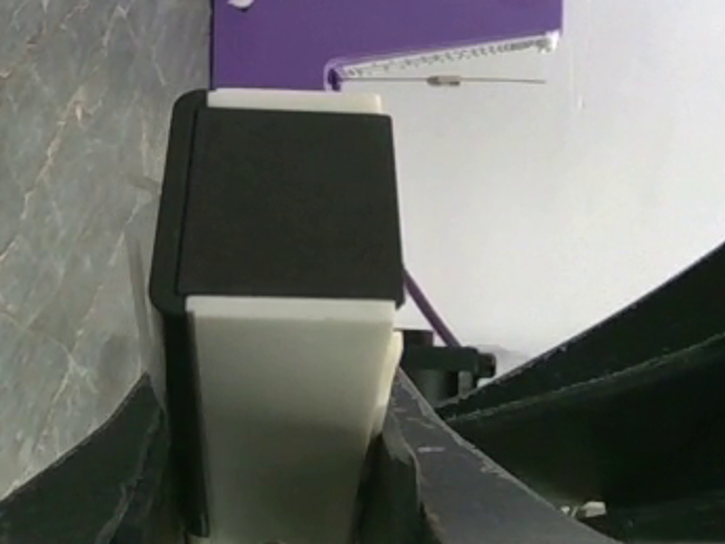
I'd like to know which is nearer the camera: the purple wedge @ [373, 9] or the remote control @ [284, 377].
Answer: The remote control is closer to the camera.
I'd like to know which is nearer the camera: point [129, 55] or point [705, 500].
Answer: Point [705, 500] is closer to the camera.
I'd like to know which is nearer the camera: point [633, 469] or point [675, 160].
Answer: Point [633, 469] is closer to the camera.
